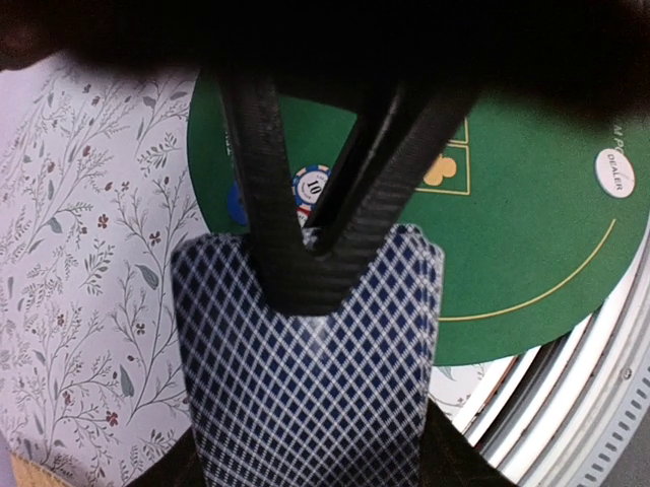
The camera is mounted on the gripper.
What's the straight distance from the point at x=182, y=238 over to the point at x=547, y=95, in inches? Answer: 14.4
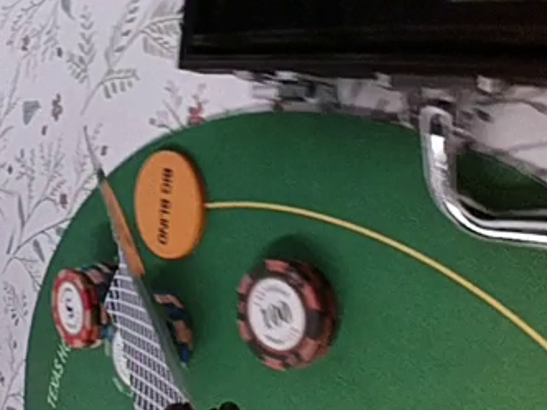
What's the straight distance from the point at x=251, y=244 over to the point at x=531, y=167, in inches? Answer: 4.4
